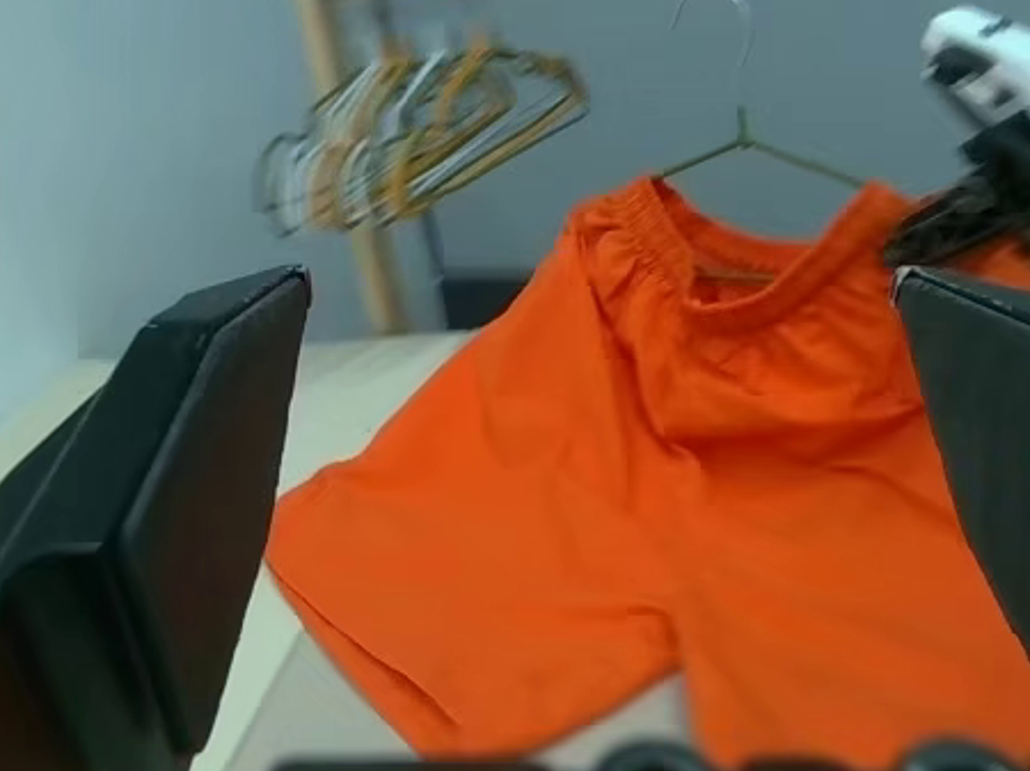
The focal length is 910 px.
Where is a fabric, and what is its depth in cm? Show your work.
Pixel: (671, 467)
Opposite edges: (667, 670), (676, 194)
Size in the image = √((676 − 667)² + (670 − 194)²) = 476 px
Actual size ≈ 23.2 cm
Distance from the camera = focal length × actual size / size in the image = 910 × 23.2 / 476 = 44.4 cm
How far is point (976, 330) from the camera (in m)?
0.09
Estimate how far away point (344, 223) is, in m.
0.64
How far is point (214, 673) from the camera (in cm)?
7.6
